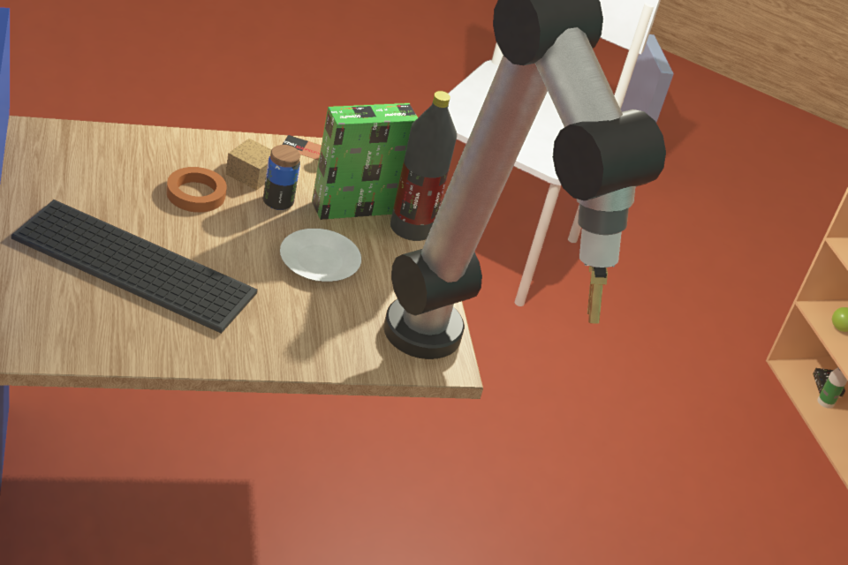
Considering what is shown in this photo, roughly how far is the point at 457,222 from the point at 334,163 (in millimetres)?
439

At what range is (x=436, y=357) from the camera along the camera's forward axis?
252.0 centimetres

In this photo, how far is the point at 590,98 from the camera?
200.1 centimetres

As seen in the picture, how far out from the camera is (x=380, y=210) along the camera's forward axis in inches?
110.49

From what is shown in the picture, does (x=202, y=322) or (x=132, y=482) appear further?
(x=132, y=482)

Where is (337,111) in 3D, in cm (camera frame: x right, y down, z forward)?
(-16.2, -32.1, 265.7)

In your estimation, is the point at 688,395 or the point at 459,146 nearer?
the point at 688,395

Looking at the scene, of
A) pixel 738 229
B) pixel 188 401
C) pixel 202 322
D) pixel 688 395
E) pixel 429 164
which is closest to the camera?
pixel 202 322

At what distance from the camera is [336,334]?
252.7cm

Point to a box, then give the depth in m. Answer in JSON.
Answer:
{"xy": [361, 160], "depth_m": 2.703}

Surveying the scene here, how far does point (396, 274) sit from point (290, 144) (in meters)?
0.581

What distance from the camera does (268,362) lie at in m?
2.441

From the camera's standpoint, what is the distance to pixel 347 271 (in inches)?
104.13

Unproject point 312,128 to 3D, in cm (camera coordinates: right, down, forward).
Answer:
(-35.5, -49.0, 450.5)

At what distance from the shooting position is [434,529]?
10.964 feet

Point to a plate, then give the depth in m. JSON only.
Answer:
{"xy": [321, 254], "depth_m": 2.682}

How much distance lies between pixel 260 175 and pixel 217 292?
13.64 inches

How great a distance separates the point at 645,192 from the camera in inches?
180.40

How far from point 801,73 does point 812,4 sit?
0.265m
